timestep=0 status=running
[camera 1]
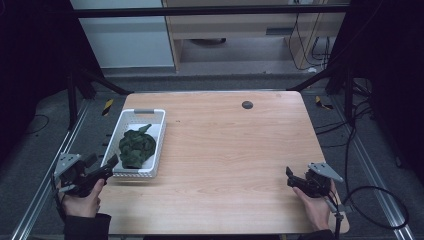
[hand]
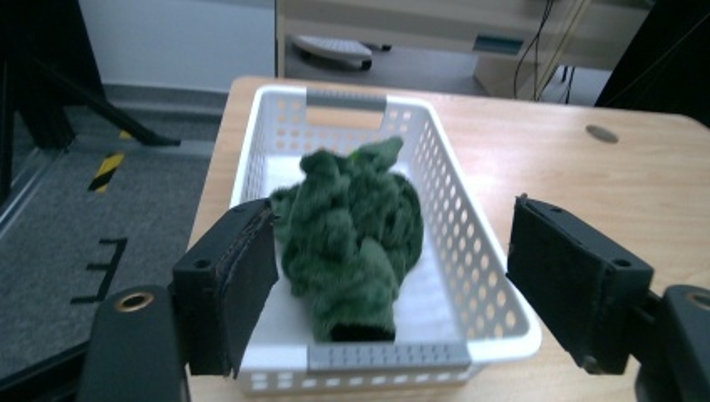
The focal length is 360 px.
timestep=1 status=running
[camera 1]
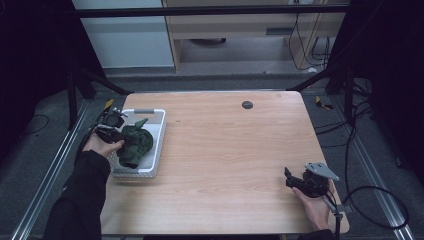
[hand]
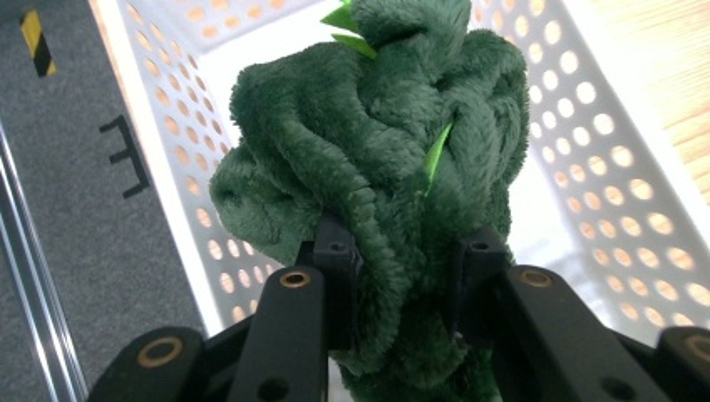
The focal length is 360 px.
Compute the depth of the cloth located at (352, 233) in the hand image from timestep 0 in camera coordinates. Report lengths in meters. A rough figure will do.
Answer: Roughly 0.2 meters from the viewpoint.
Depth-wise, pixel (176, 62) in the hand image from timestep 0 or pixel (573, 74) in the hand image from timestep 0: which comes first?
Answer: Going with pixel (176, 62) in the hand image from timestep 0.
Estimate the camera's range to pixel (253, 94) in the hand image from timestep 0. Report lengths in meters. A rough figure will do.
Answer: Its depth is about 0.5 meters.
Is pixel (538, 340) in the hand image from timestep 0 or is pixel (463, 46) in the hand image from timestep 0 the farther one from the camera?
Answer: It's pixel (463, 46) in the hand image from timestep 0.
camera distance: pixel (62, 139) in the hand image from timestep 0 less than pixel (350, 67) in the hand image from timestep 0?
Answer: Yes
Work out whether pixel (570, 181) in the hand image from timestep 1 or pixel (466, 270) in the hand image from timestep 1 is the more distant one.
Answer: Pixel (570, 181) in the hand image from timestep 1 is more distant.
